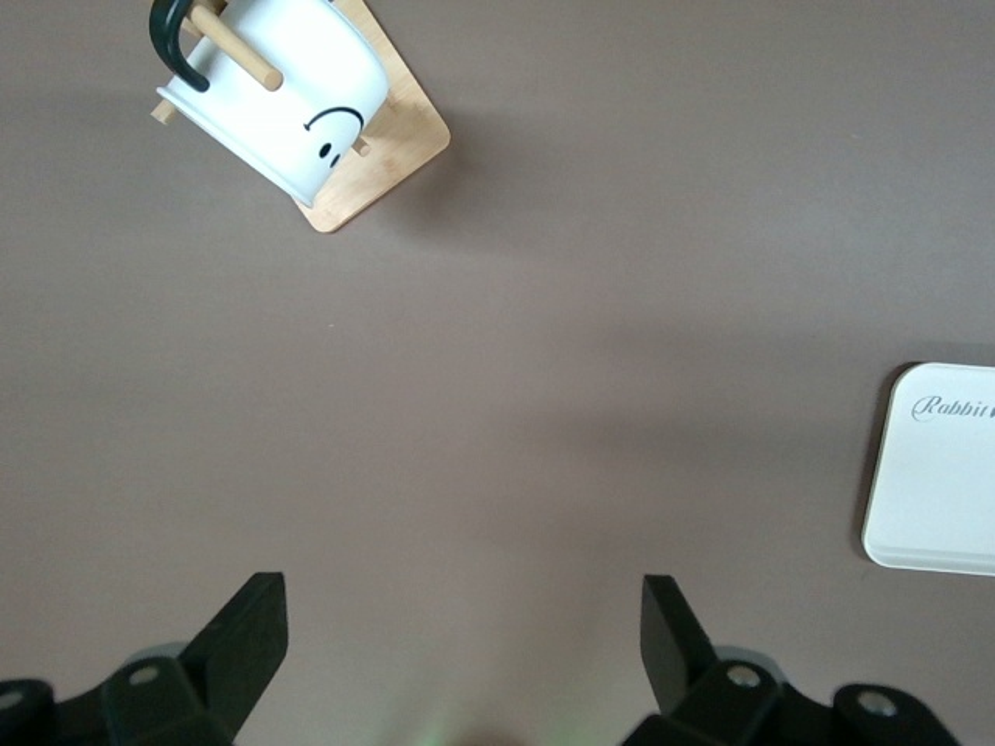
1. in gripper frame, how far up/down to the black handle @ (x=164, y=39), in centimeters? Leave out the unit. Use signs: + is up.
20.5
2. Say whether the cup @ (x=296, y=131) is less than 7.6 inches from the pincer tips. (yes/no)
No
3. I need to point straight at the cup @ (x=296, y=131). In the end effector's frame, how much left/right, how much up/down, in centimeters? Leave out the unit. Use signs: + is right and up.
(-9.6, 17.6)
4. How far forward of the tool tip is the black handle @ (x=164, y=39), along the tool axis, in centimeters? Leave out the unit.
12.1
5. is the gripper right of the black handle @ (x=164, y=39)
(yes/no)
Yes
